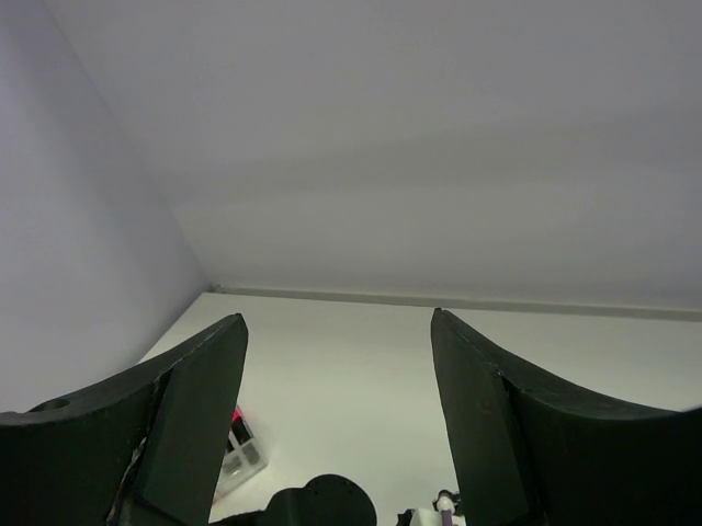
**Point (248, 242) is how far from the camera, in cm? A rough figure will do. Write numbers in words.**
eighty-nine centimetres

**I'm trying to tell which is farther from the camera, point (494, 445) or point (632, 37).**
point (632, 37)

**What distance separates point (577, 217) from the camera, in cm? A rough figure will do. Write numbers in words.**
sixty centimetres

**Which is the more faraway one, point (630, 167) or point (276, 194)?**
point (276, 194)

